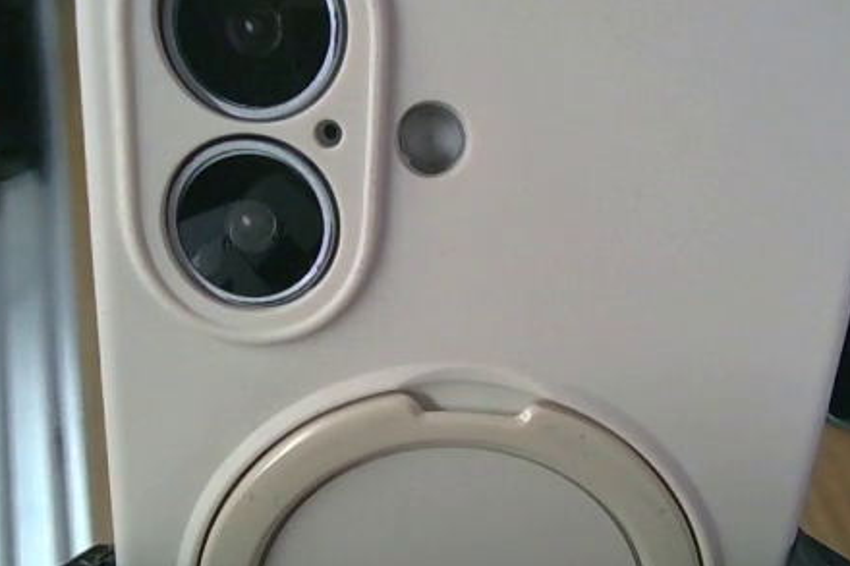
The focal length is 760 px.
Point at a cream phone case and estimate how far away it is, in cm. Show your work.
Position in the image: (454, 505)
Edge pixels: (99, 320), (845, 320)
Size in the image = 845 - 99 = 746 px
True size: about 7.4 cm
Depth = focal length * true size / size in the image = 760 * 7.4 / 746 = 7.5 cm
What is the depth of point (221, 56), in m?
0.067
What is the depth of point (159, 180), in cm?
6.9
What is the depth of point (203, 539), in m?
0.079
